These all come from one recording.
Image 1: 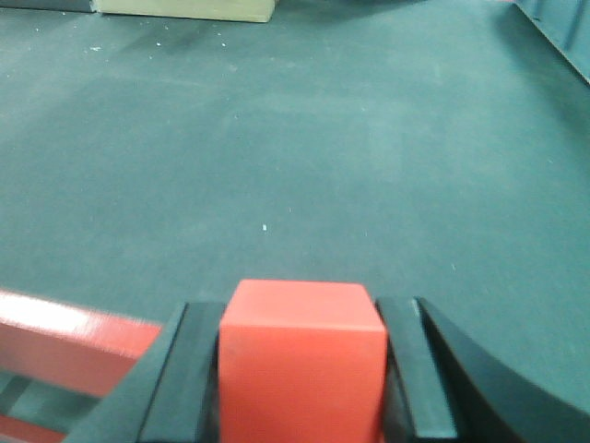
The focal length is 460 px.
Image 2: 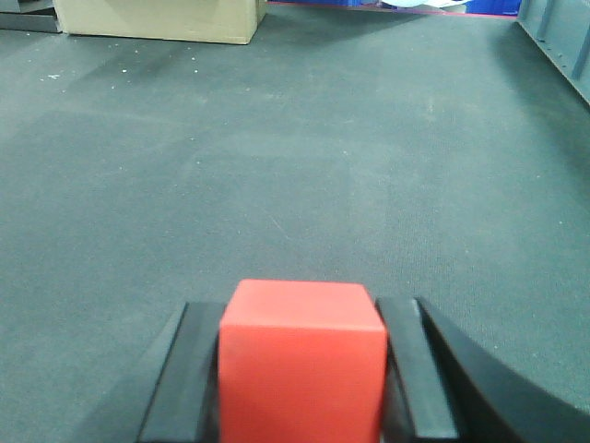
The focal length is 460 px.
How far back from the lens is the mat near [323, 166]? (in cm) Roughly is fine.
65 centimetres
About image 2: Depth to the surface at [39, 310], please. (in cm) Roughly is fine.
45 centimetres
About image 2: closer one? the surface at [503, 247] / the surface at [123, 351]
the surface at [123, 351]
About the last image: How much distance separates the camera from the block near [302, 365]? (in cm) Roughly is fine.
9 centimetres
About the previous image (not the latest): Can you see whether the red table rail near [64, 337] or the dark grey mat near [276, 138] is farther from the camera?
the dark grey mat
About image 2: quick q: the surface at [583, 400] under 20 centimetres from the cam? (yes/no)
no
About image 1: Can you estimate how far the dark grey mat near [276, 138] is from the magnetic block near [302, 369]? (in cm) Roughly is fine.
62 centimetres
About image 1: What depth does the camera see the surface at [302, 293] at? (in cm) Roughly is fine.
11 centimetres
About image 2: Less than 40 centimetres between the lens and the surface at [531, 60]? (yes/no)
no
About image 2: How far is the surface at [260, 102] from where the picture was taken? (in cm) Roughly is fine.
81 centimetres
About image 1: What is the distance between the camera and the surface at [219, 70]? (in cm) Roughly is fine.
90 centimetres
